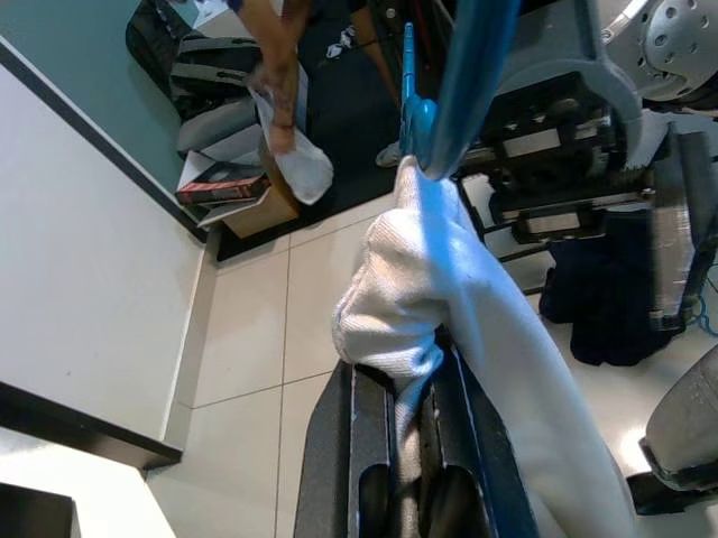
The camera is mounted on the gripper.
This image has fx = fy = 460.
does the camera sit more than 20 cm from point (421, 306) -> Nope.
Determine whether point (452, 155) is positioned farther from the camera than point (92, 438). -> Nope.
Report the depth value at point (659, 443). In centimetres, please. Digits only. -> 65.7
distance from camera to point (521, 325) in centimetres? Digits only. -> 9.7
